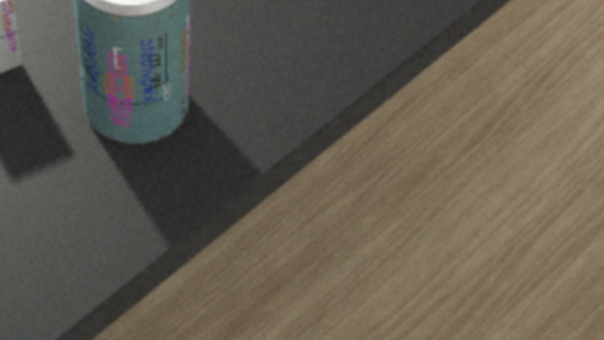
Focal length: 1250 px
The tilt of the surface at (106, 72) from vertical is 0°.
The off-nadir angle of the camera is 37°.
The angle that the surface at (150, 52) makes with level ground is 90°.
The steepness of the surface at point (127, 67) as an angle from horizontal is 90°.
